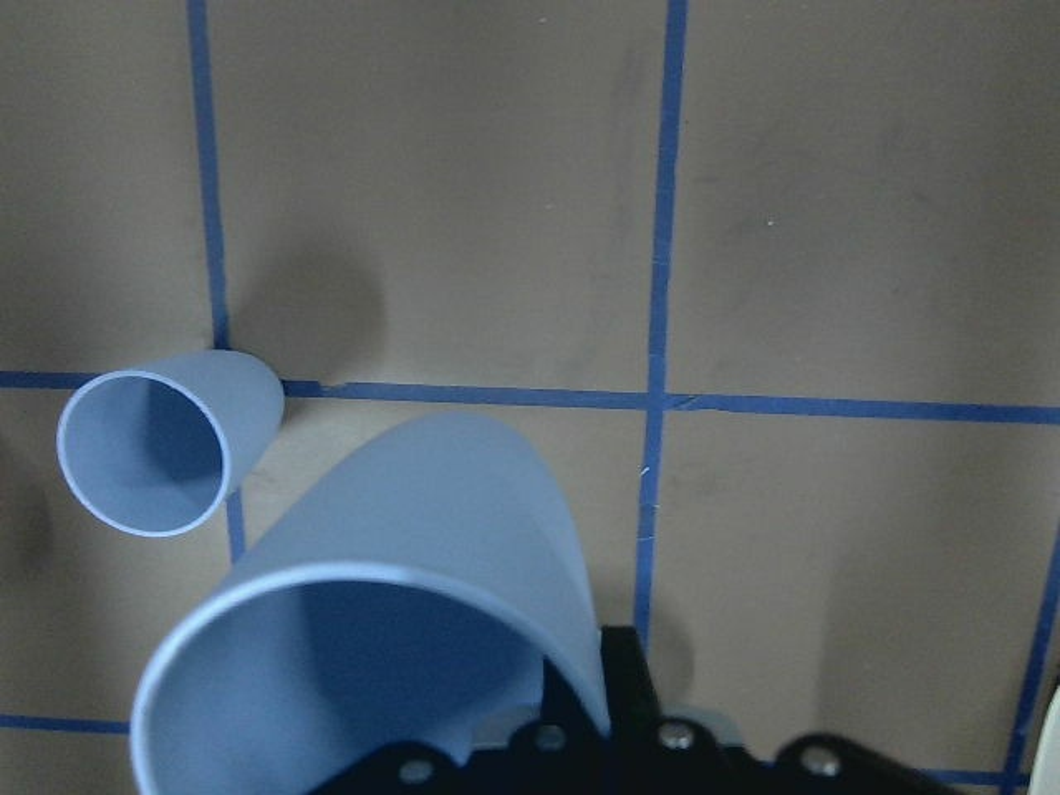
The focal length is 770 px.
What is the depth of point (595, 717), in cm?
12.0
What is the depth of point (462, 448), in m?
0.18
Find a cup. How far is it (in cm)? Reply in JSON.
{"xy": [159, 439], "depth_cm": 40.4}
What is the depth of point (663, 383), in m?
0.42
